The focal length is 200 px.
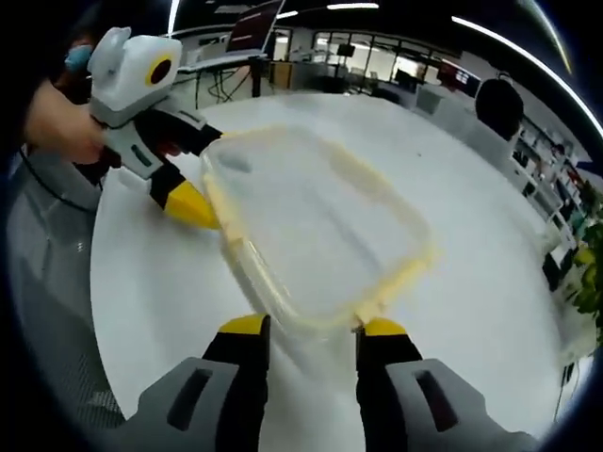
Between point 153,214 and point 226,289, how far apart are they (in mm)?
137

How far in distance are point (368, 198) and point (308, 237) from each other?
10.1 centimetres

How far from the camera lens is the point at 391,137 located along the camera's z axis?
1.352ft

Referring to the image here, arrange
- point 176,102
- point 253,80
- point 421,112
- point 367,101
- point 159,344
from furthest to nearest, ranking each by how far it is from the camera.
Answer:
point 421,112
point 367,101
point 253,80
point 176,102
point 159,344

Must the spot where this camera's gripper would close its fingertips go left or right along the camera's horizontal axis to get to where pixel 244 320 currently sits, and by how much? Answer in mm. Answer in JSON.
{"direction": "left", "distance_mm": 46}

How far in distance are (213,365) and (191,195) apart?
117mm

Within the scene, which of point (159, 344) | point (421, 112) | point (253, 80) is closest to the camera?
point (159, 344)

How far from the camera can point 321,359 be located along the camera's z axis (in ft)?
0.381

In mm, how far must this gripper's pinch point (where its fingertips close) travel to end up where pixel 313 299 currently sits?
20

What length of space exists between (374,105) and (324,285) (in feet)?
2.569

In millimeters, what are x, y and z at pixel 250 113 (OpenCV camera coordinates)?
(-142, -277, 405)

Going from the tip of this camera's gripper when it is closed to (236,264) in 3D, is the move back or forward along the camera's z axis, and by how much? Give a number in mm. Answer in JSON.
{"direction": "forward", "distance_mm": 29}

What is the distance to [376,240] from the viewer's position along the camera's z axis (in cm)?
19.2

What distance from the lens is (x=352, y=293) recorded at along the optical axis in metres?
0.152

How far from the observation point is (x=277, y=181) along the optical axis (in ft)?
0.764

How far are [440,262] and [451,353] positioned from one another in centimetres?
10.1

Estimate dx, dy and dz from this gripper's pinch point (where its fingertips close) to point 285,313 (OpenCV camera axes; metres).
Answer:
(-0.029, 0.005, 0.008)

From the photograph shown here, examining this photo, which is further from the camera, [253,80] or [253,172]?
[253,80]

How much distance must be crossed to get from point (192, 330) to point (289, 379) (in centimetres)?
7.7

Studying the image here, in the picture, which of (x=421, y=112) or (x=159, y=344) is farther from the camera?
(x=421, y=112)

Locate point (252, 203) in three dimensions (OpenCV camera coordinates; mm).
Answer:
(-60, -27, 203)

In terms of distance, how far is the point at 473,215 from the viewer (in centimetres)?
25.9

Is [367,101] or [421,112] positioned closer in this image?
[367,101]

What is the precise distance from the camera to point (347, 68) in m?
3.823

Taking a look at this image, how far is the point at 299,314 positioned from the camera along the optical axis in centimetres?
13.6

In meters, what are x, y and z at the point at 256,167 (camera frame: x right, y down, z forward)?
(-0.069, -0.081, 0.246)

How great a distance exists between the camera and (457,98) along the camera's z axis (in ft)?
4.350
